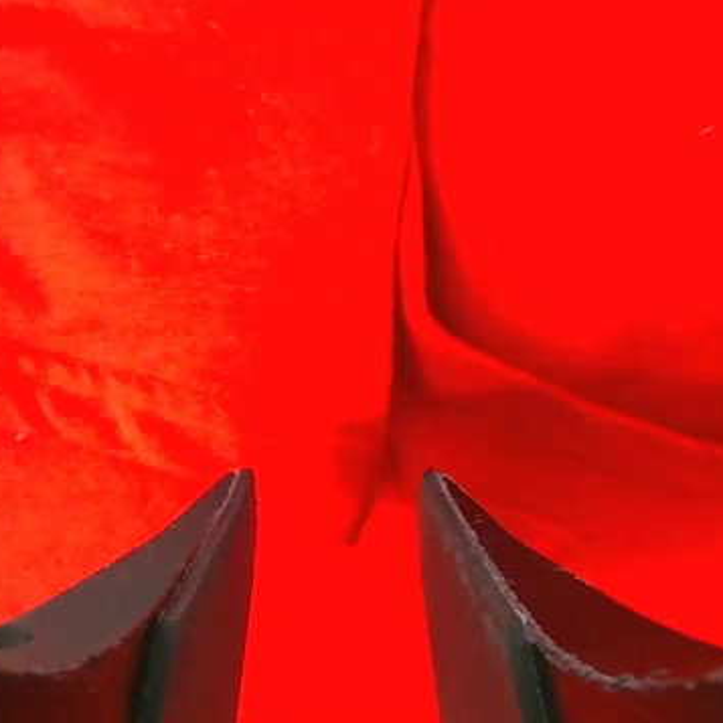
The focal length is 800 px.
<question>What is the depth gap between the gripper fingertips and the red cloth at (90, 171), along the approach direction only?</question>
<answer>7.0cm</answer>
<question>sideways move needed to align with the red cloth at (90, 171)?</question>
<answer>left by 5.5cm</answer>
